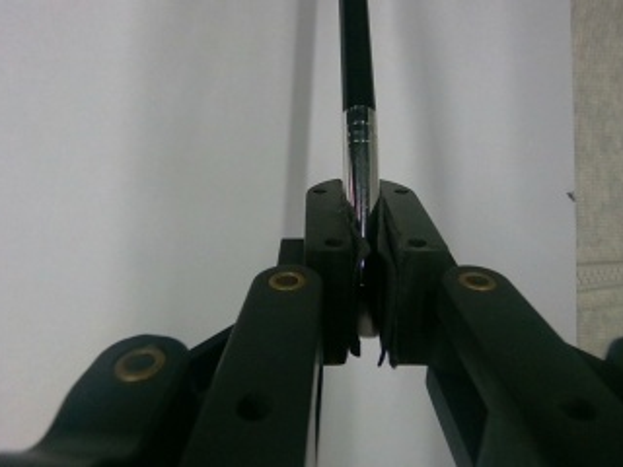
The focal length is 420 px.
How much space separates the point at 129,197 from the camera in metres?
0.170

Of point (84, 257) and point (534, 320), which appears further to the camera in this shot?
point (84, 257)

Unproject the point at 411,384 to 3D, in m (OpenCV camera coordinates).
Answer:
(0.037, 0.055, 0.153)

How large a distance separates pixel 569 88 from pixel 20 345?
0.236 meters

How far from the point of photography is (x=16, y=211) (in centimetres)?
17.3

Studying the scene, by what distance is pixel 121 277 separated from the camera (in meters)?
0.166

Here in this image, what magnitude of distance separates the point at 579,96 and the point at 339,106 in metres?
0.117

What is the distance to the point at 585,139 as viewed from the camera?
0.623ft

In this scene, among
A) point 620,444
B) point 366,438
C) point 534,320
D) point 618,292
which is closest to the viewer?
point 620,444

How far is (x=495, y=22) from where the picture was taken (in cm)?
16.6

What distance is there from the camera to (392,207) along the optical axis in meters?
0.098

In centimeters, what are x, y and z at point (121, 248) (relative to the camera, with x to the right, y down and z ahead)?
(-7.4, 0.6, 16.8)

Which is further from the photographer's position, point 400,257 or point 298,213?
point 298,213

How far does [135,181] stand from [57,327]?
2.51 inches

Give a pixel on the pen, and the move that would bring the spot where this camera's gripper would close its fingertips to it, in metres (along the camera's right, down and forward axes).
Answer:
[357, 107], offset (0.002, -0.025, -0.009)

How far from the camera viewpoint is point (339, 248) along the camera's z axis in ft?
0.280

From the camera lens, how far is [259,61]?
172 mm

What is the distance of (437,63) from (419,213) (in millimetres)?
97
